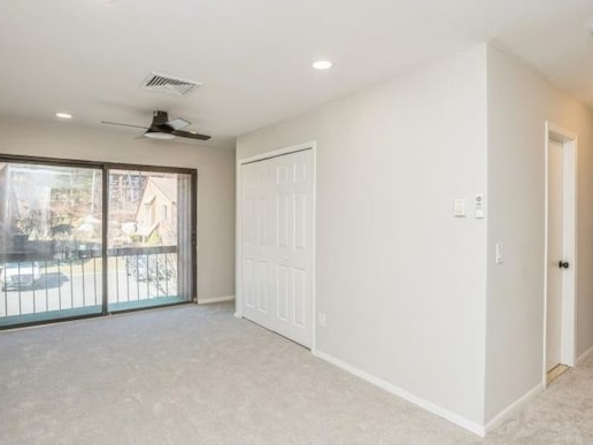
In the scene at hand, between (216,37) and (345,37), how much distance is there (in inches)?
31.1

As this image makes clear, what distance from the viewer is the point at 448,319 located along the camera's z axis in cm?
251

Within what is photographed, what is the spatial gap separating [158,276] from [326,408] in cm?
397

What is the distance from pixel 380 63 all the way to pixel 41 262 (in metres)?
4.72

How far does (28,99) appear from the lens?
3744 millimetres

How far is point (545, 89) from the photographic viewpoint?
285 centimetres

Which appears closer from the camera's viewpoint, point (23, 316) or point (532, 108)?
point (532, 108)

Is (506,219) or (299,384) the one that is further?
(299,384)

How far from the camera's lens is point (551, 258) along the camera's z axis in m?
3.14

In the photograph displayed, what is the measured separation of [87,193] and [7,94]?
1722 millimetres

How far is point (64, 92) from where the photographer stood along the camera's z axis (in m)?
3.52

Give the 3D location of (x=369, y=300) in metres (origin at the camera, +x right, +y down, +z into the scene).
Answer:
(0.62, 0.65, 3.14)

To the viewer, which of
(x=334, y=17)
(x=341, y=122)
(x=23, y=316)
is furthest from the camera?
(x=23, y=316)

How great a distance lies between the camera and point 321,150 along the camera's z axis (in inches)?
145

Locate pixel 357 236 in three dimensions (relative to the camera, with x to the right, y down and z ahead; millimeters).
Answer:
(539, 120, 3258)

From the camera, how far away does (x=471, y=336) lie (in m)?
2.37

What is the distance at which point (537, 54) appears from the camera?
8.03 feet

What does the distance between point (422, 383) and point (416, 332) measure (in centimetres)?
36

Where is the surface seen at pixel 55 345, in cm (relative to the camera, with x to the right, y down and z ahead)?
(-250, 128, 410)

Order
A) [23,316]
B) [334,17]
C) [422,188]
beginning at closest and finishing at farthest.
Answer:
1. [334,17]
2. [422,188]
3. [23,316]

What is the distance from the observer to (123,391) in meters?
3.00

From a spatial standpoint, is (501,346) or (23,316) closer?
(501,346)

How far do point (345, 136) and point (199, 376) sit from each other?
7.96 ft
